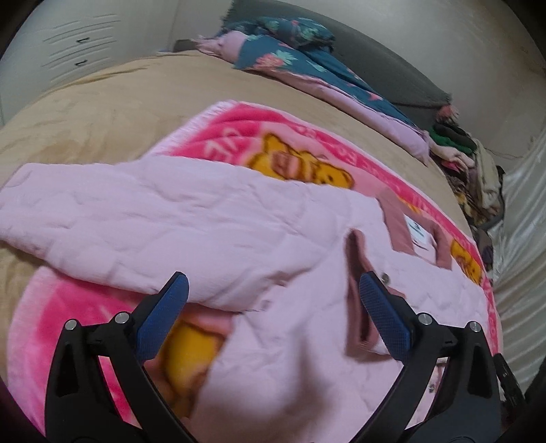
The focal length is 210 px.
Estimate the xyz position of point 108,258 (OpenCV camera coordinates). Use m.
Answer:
(-0.130, 0.033, 0.126)

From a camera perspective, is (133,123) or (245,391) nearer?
(245,391)

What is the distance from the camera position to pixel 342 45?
121.7 cm

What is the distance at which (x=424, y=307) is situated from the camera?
0.578ft

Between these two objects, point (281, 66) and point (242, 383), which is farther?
point (281, 66)

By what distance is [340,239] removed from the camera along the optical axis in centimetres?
25.4

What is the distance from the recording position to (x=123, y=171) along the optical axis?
201 mm

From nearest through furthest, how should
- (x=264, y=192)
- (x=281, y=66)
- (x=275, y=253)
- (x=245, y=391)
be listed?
(x=245, y=391), (x=275, y=253), (x=264, y=192), (x=281, y=66)

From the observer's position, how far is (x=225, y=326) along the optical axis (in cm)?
15.9

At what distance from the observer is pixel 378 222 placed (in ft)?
1.037

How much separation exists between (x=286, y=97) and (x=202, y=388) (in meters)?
0.882

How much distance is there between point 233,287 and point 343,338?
0.389ft

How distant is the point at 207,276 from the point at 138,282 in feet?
0.183

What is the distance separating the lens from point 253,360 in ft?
0.442

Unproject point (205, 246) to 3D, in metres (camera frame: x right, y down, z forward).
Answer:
(-0.055, 0.025, 0.165)

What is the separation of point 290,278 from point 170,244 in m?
0.111

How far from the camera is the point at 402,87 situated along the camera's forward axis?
1.287m
